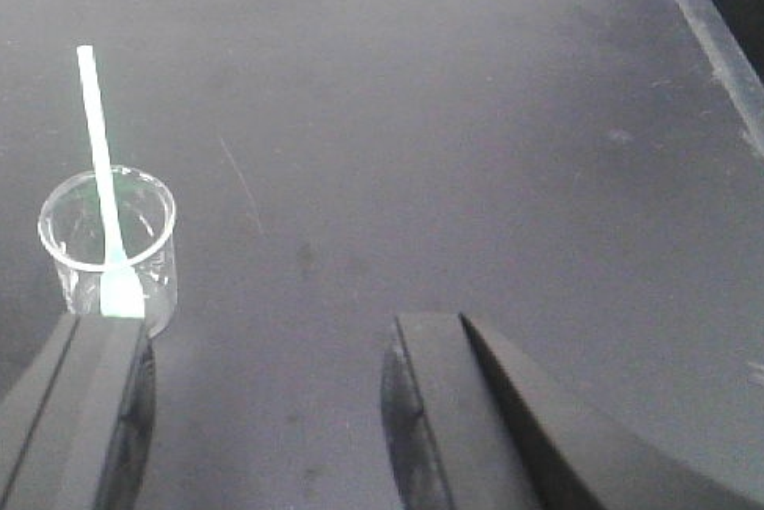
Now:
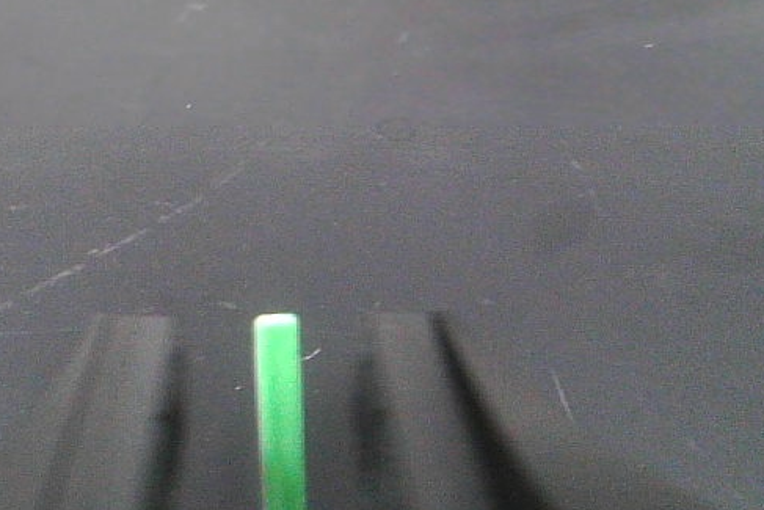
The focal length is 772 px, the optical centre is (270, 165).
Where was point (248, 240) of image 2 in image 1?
[56, 103]
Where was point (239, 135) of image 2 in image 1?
[42, 54]
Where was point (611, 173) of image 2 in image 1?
[247, 54]
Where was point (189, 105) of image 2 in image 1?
[7, 42]
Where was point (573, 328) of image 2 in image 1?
[228, 119]
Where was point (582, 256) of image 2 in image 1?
[233, 90]
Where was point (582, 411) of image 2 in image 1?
[231, 149]
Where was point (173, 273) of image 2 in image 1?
[15, 122]
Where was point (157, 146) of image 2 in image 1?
out of view
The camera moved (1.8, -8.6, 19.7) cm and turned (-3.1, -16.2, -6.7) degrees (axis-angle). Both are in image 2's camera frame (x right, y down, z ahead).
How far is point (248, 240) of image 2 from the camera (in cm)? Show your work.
Match in image 1: (56, 103)
Lens distortion: small
With the camera's turn undone = (56, 103) rotated by (3.1, 16.2, 6.7) degrees = (289, 52)
Parallax in y = 52 - 240 = -188 px
Pixels from centre = 52 - 165 = -113 px
Depth = (focal length · move down - pixels from centre · move ahead) / parallax = (772 · (-8.6) - (-113) · 19.7) / (-188) = (-6639.2 - (-2226.1)) / (-188) = -4413.1 / (-188) = 23.5 cm
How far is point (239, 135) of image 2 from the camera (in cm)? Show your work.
Match in image 1: (42, 54)
Lens distortion: small
With the camera's turn undone = (42, 54) rotated by (3.1, 16.2, 6.7) degrees = (281, 3)
Parallax in y = 3 - 135 = -132 px
Pixels from centre = 3 - 165 = -162 px
Depth = (focal length · move down - pixels from centre · move ahead) / parallax = (772 · (-8.6) - (-162) · 19.7) / (-132) = (-6639.2 - (-3191.4)) / (-132) = -3447.8 / (-132) = 26.1 cm
